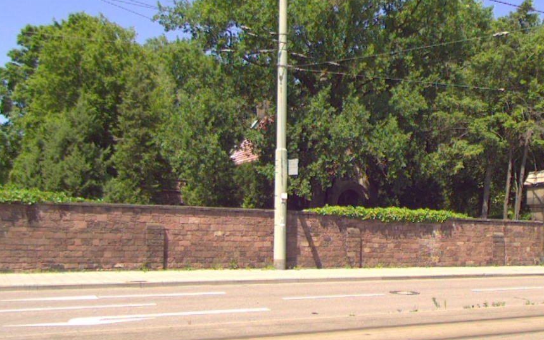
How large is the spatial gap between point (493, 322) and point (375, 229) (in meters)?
13.3

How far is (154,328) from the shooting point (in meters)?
9.43

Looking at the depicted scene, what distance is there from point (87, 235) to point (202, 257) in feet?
11.9

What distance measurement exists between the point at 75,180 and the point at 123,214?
13632 mm

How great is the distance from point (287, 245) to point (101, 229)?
631cm

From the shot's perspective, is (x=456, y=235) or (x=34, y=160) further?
(x=34, y=160)

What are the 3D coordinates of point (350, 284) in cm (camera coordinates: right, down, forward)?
(209, 292, 1626)

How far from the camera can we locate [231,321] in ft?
33.4

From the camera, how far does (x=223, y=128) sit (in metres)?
31.9

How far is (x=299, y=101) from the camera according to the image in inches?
1221

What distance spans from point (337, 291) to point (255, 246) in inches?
265

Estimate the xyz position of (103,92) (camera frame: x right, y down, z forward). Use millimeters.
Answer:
(-11839, -5205, 45971)

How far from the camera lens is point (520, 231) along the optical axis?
87.2 feet

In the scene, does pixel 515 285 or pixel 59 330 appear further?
pixel 515 285

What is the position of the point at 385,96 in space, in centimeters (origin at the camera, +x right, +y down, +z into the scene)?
(572, -352, 3126)

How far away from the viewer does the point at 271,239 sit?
2117 centimetres

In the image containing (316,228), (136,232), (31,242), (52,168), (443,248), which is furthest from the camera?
(52,168)

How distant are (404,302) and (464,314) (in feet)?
7.74

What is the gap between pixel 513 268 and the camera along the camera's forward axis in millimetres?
22072

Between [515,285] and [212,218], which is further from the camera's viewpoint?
[212,218]

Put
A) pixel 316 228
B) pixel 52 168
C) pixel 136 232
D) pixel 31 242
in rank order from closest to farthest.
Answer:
1. pixel 31 242
2. pixel 136 232
3. pixel 316 228
4. pixel 52 168

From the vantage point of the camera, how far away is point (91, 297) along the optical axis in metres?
13.4

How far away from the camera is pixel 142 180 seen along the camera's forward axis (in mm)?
44819
